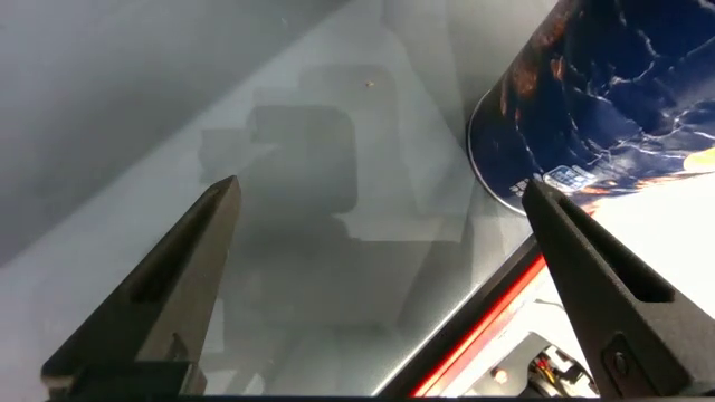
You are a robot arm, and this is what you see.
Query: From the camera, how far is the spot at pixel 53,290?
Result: 15.1cm
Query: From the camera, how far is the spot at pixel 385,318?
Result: 14.7cm
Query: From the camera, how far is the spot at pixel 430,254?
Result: 15.3cm
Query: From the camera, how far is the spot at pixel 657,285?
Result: 8.2cm
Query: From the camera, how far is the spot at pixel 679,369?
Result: 6.6cm
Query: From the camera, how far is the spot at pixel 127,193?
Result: 16.0cm
